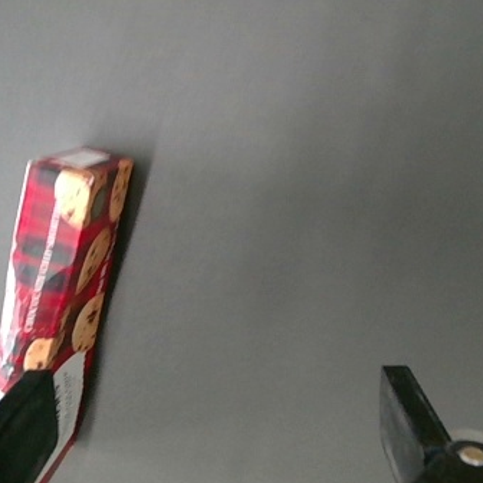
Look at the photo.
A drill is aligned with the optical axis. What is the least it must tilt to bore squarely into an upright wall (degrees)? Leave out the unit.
74
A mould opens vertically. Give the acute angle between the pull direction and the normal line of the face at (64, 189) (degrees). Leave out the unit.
2
